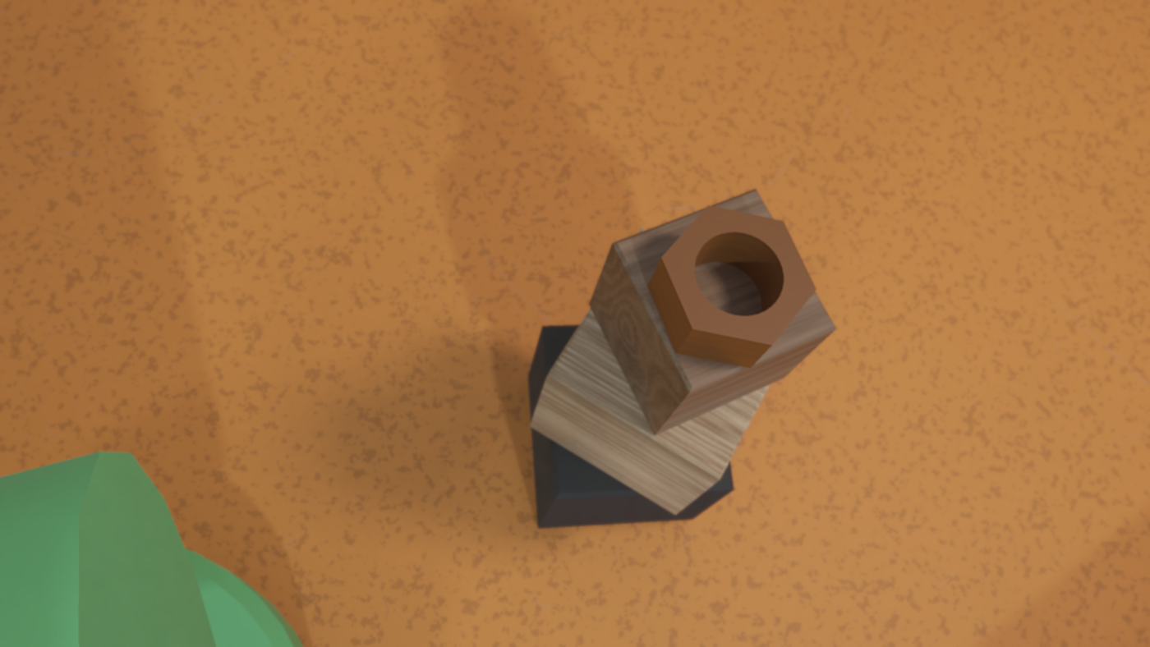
(1) Distance of the nut @ 743,251 from the lens in meters? No need to be exact. Leave out the unit.
Solution: 0.19
(2) From the camera's viewpoint, is pixel 439,520 closer in than pixel 906,142? Yes or no?
Solution: Yes
(3) Quick one: depth of pixel 276,626 in meters? No need to be exact. Leave out the unit.
Solution: 0.25
(4) Please determine how far apart the nut @ 743,251 and pixel 794,417 are. Report lengths in meters. No need to be exact. Leave out the unit.
Solution: 0.15
(5) What's the depth to pixel 631,313 in meters? No need to be exact. Leave out the unit.
Solution: 0.20
(6) Could you check if pixel 794,417 is closer to the camera than 0.18 metres? Yes or no?
Solution: No
(7) What is the depth value of pixel 30,125 in meters? No need to be exact. Leave out the unit.
Solution: 0.33
(8) Would pixel 737,351 be more than 0.1 metres from the camera in this shot? Yes or no?
Solution: Yes
